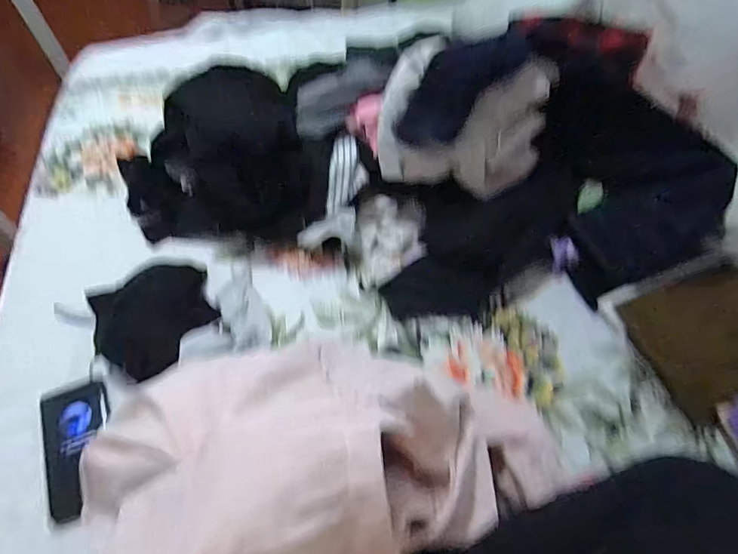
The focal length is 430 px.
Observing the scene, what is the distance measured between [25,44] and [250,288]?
5.873 feet

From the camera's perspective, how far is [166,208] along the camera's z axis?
29.41 inches

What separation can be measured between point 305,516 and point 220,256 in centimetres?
52.9

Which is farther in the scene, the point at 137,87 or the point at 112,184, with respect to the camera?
the point at 137,87

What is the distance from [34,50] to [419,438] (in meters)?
2.159

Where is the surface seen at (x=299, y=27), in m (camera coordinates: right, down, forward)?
(-0.188, -0.679, 1.185)

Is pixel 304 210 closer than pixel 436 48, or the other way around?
pixel 436 48

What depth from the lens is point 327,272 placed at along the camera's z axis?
721mm

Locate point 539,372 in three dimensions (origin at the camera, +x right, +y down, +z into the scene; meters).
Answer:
(0.247, 0.139, 0.632)

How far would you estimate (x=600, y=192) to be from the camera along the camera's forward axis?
72.1cm

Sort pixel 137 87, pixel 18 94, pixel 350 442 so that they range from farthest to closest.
pixel 18 94 → pixel 137 87 → pixel 350 442

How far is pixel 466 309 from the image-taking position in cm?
68.5

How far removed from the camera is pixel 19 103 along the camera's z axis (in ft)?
5.793

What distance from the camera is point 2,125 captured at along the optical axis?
1.766 m

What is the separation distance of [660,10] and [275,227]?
29.24 inches

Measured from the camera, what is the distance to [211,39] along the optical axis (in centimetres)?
112.6

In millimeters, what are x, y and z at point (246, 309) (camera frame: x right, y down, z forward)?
(-187, 49, 662)

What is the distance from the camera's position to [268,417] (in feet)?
1.017

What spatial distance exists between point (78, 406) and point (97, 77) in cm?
82.5

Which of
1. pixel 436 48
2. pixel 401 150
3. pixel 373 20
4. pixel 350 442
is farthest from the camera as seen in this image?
pixel 373 20

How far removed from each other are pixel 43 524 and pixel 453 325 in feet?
1.858

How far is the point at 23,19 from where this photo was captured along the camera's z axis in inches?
65.02

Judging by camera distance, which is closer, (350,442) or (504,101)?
(350,442)
